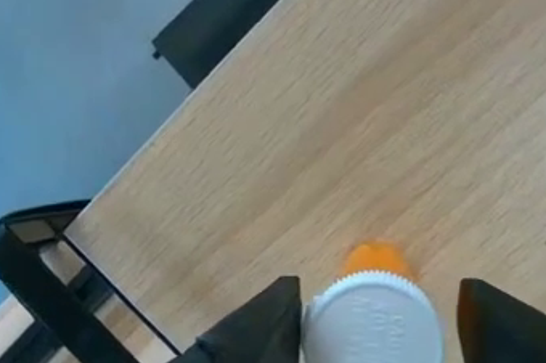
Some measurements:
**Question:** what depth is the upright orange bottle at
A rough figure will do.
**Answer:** 91 mm

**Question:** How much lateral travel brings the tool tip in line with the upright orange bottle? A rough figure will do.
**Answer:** left 5 mm

